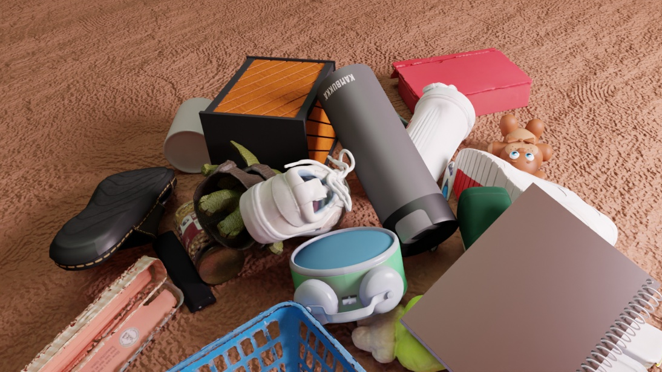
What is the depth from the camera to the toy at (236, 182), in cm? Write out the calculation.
Opposite edges: (248, 149), (212, 237)
Real size across the view ≈ 11.4 cm
Apparent size = √((248 - 212)² + (237 - 149)²) = 95 px
Focal length ≈ 560 px
Distance = focal length · real size / apparent size = 560 · 11.4 / 95 = 67.2 cm
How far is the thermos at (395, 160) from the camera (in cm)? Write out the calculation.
Opposite edges: (338, 69), (434, 248)
Real size across the view ≈ 25.4 cm
Apparent size = √((434 - 338)² + (248 - 69)²) = 203 px
Distance = focal length · real size / apparent size = 560 · 25.4 / 203 = 70.1 cm
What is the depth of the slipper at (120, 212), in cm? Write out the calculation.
Opposite edges: (50, 243), (174, 190)
Real size across the view ≈ 17.1 cm
Apparent size = √((174 - 50)² + (243 - 190)²) = 135 px
Distance = focal length · real size / apparent size = 560 · 17.1 / 135 = 70.9 cm
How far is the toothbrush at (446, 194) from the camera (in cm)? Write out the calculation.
Opposite edges: (452, 160), (433, 251)
Real size across the view ≈ 12.8 cm
Apparent size = √((452 - 433)² + (251 - 160)²) = 93 px
Distance = focal length · real size / apparent size = 560 · 12.8 / 93 = 77.1 cm
